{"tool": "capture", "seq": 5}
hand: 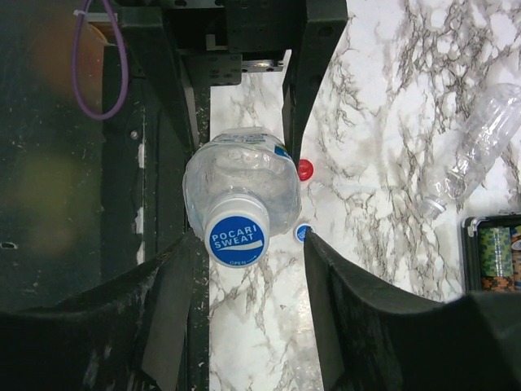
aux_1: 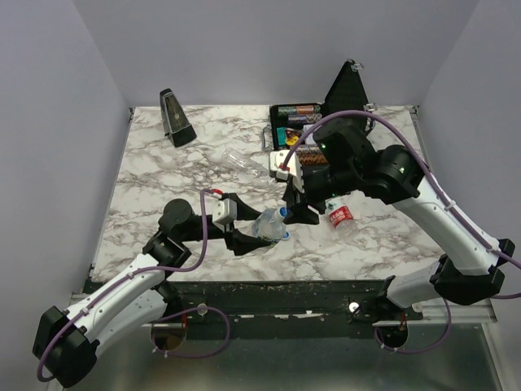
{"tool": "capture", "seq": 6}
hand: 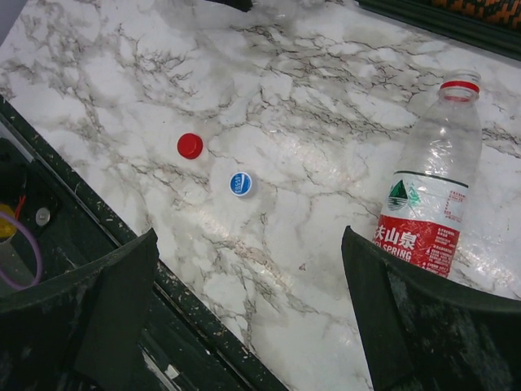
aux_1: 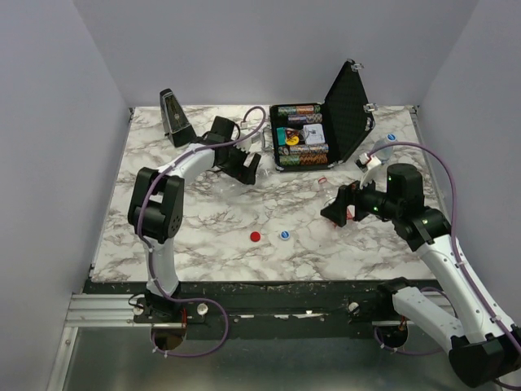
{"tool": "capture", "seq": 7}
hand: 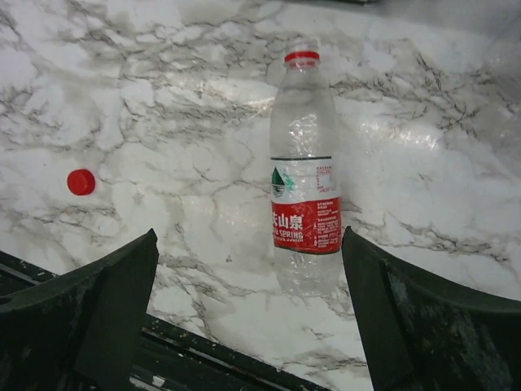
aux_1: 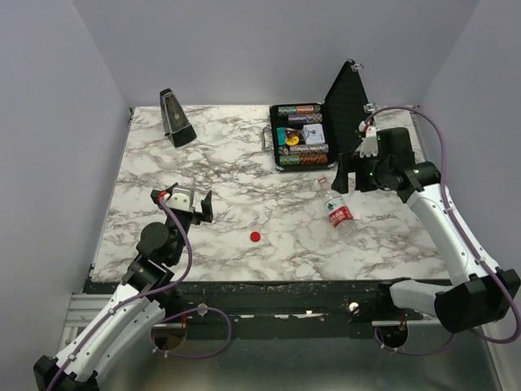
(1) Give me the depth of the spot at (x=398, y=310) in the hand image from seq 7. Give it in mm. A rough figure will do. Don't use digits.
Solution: Eighty-eight millimetres
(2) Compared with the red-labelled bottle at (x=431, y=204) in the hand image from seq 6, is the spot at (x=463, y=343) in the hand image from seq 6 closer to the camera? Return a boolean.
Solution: True
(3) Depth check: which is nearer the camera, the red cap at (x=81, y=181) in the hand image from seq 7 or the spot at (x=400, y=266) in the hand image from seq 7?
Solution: The spot at (x=400, y=266) in the hand image from seq 7
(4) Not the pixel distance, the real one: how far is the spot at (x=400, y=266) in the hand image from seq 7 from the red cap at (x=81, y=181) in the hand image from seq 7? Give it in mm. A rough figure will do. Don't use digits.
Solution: Three hundred eighty-five millimetres
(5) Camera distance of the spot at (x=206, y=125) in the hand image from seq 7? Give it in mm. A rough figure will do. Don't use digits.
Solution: Three hundred forty-five millimetres
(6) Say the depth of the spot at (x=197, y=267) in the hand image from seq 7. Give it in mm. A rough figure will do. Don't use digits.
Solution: Three hundred seventy-five millimetres
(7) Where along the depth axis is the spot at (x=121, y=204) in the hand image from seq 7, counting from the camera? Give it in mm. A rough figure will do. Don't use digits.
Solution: Three hundred eighty-five millimetres
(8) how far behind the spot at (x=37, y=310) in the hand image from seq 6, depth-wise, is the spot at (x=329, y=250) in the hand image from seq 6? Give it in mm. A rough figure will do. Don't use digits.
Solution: Two hundred sixty-three millimetres
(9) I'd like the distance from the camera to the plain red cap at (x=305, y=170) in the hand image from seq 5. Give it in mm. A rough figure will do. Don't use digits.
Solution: Four hundred seventy millimetres
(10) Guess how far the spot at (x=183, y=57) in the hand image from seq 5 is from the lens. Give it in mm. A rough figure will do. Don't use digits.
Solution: Two hundred one millimetres
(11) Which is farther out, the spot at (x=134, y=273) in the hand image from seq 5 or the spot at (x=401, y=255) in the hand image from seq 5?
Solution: The spot at (x=401, y=255) in the hand image from seq 5
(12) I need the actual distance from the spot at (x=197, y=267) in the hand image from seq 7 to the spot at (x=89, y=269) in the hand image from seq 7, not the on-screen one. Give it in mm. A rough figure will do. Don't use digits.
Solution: Two hundred eighty-two millimetres
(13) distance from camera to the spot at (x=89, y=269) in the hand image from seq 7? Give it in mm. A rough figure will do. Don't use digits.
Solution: One hundred one millimetres
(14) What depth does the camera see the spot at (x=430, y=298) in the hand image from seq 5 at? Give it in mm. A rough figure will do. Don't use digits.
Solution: Four hundred seventy-nine millimetres
